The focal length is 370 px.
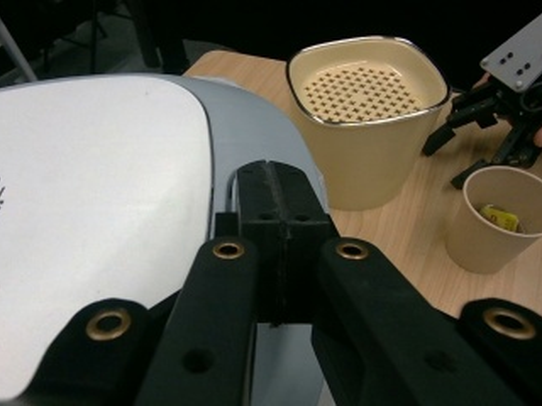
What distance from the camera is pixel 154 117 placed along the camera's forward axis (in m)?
0.147

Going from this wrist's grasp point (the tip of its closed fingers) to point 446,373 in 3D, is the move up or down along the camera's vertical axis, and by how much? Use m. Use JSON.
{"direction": "down", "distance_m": 0.021}

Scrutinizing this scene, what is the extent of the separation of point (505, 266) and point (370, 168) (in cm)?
16.2

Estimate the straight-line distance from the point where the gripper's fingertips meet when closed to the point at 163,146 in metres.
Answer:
0.054

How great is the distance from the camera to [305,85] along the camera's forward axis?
403mm

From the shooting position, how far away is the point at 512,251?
32.3 centimetres

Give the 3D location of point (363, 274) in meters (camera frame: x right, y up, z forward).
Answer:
(0.017, -0.014, 0.072)

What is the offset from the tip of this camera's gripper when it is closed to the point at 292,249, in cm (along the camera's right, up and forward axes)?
(0.4, -0.9, -2.5)

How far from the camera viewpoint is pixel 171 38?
143.6cm

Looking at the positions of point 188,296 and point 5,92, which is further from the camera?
point 5,92

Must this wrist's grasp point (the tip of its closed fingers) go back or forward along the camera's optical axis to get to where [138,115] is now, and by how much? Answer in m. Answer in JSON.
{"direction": "forward", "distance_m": 0.037}

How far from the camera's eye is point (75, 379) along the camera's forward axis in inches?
1.88

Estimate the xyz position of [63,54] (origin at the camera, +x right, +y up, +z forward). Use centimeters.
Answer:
(-120.6, 86.3, 203.7)

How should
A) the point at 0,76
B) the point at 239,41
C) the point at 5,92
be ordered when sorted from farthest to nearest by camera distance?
the point at 0,76 > the point at 239,41 > the point at 5,92

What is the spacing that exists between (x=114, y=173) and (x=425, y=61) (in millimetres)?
349

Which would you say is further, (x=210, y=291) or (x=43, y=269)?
(x=43, y=269)

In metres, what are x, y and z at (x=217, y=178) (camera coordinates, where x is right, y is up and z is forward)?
(-0.017, 0.008, 0.118)

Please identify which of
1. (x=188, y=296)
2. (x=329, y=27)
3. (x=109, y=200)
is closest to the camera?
(x=188, y=296)

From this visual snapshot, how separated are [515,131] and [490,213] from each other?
99 mm

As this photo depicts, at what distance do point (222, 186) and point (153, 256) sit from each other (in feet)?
0.097

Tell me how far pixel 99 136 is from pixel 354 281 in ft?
0.389

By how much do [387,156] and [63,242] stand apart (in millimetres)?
307

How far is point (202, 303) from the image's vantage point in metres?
0.062

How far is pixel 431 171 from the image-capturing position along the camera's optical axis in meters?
0.453

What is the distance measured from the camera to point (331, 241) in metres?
0.083

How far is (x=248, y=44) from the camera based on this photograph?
1245mm
